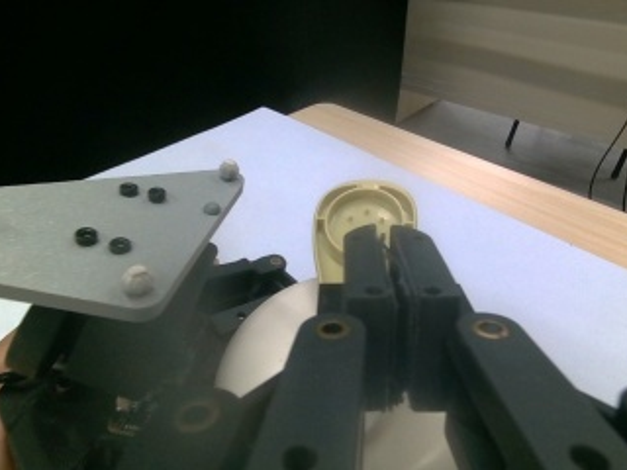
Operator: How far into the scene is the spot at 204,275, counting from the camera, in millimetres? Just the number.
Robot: 119
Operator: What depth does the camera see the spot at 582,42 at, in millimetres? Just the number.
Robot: 1122
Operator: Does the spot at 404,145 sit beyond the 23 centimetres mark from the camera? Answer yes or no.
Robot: Yes.
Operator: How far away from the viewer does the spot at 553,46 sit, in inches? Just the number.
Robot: 46.6
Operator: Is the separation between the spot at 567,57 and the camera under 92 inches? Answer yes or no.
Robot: Yes.
